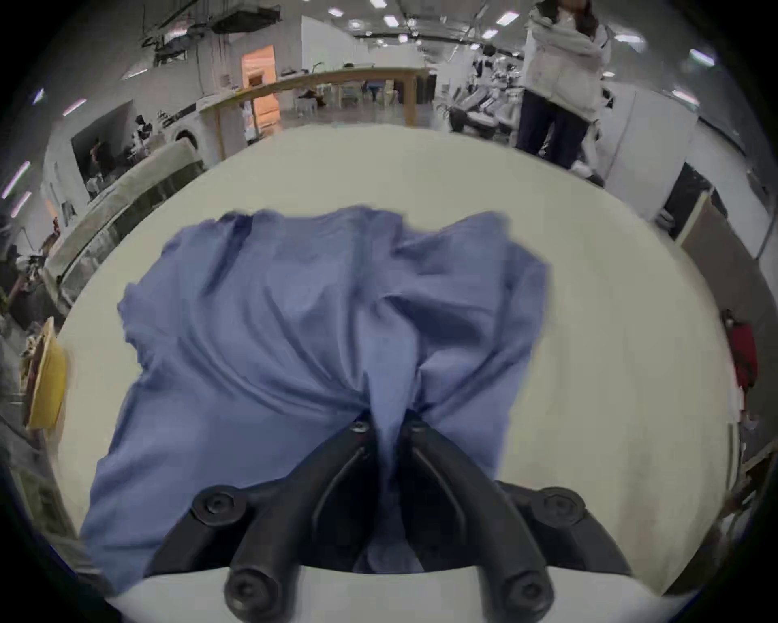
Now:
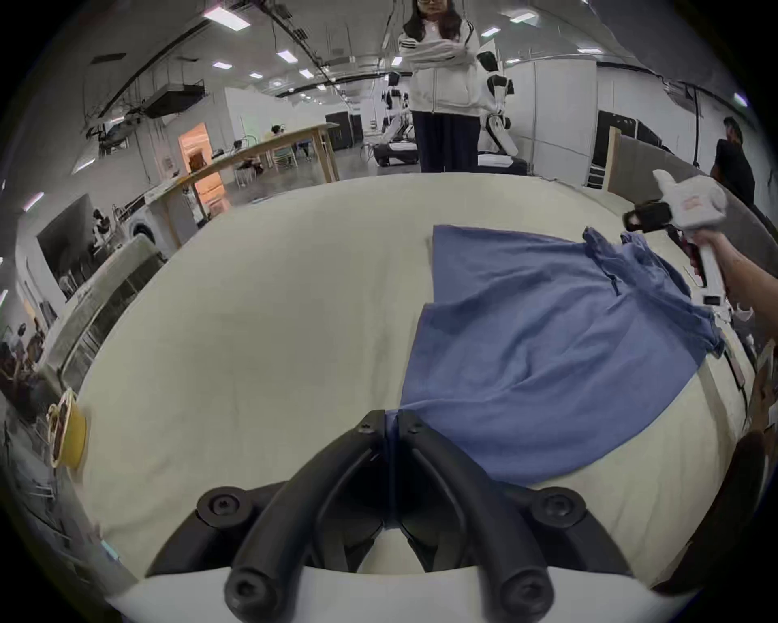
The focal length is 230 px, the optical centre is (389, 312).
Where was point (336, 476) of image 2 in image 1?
on the gripper
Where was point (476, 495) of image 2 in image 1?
on the gripper
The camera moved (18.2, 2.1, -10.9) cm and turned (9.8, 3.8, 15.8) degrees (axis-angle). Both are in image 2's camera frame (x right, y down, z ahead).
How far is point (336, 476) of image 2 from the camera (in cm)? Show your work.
Same point in image 1: it moves with the camera, so can't triangulate
Depth ≈ 6.3 cm
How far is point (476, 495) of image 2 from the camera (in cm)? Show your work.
Same point in image 1: it moves with the camera, so can't triangulate
Depth ≈ 5.2 cm
